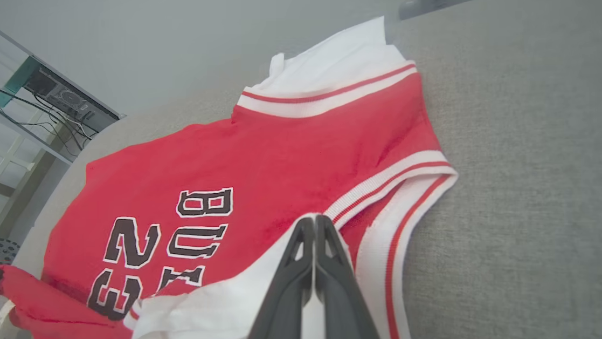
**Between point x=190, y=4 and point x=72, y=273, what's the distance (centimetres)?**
54.8

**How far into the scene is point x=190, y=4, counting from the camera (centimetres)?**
58.5

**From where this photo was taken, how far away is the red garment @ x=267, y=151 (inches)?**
8.1

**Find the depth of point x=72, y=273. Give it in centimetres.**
25.7

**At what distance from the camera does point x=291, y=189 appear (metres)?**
0.168

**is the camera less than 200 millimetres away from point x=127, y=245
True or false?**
False.

